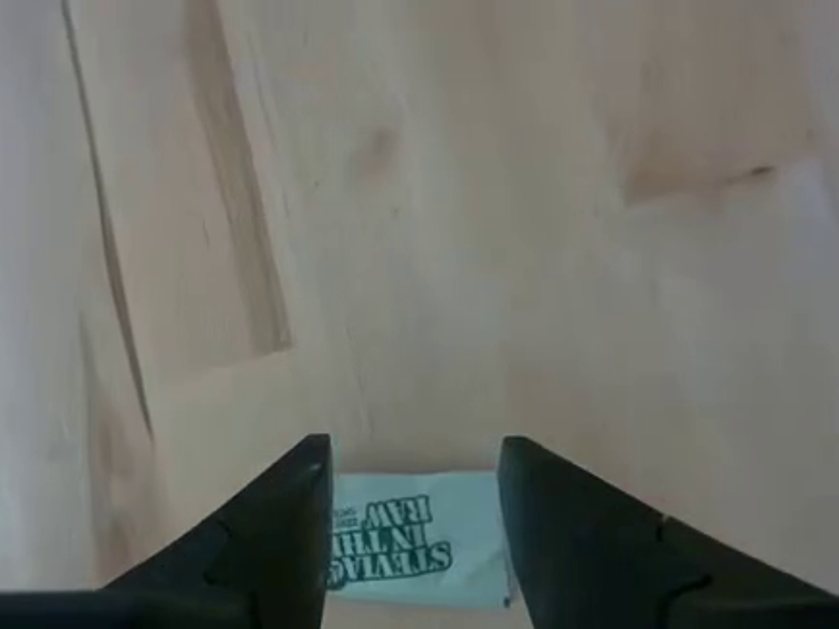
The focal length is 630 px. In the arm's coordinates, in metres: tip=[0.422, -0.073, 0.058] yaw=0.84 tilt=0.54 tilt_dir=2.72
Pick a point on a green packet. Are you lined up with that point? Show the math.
Green packet: pixel (418, 540)
Where the gripper would land: (436, 463)
Error right in the picture ≈ -0.004 m
Error up in the picture ≈ -0.018 m
Picture right, in the arm's axes = (cos(yaw), sin(yaw)) = (cos(0.84), sin(0.84)) = (0.667, 0.745)
Picture up, in the arm's axes = (-sin(yaw), cos(yaw)) = (-0.745, 0.667)
Move = error right × picture right + error up × picture up = -0.004 × (0.667, 0.745) + (-0.018) × (-0.745, 0.667) = (0.011, -0.015) m
Goal = tip + move = (0.422, -0.073) + (0.011, -0.015) = (0.433, -0.088) m
Distance to move = √(0.011² + (-0.015)²) = 0.019 m
Lined up (within 0.02 m)? 0.019 < 0.02, so yes
